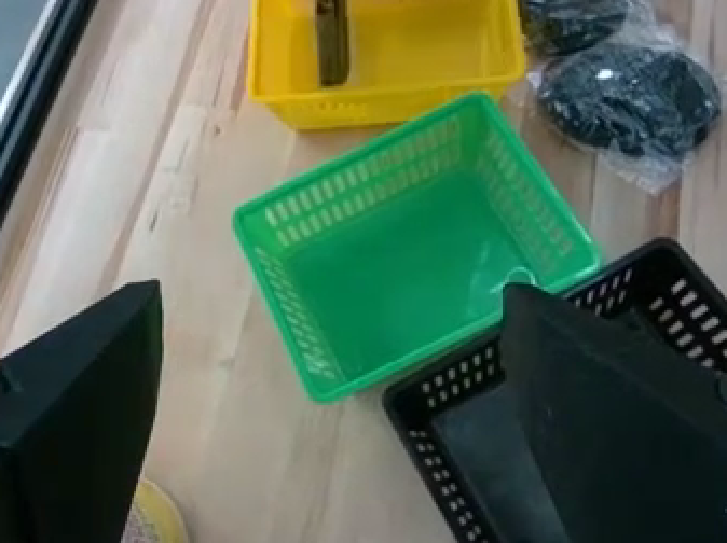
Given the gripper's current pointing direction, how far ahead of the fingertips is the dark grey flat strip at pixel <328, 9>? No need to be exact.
12 inches

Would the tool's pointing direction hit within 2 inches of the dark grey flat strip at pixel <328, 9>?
Yes

